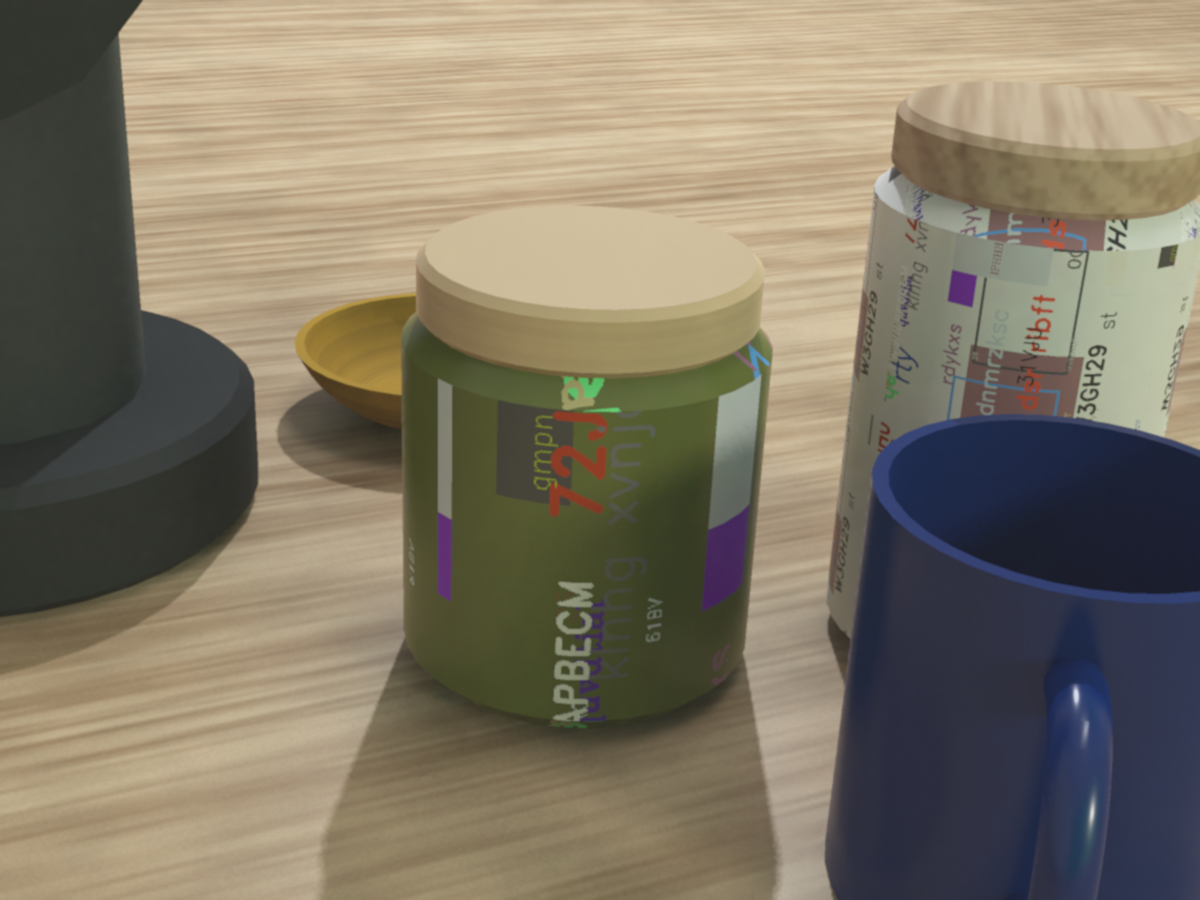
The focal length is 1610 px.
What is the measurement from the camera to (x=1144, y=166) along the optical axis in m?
0.33

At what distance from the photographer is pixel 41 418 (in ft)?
1.35

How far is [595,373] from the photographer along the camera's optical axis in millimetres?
327

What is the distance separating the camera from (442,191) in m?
0.76

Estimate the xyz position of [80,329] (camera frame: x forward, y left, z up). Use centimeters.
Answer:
(41.0, 13.2, 3.1)

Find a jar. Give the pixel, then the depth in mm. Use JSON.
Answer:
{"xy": [581, 460], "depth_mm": 331}

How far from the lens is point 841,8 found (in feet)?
4.20

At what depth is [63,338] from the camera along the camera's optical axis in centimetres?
40.7

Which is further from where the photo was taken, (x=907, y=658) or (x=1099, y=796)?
(x=907, y=658)

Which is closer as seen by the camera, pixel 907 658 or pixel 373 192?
pixel 907 658

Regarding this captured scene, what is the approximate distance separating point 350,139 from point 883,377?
0.53 metres

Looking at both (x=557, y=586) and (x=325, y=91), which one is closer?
(x=557, y=586)

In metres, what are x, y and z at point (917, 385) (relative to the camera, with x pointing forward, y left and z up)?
(0.357, -0.070, 0.014)

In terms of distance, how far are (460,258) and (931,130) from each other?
4.10 inches

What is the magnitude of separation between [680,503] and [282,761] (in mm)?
103

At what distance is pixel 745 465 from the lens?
353mm

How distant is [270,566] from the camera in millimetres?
427

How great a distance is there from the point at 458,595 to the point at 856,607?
9.5cm
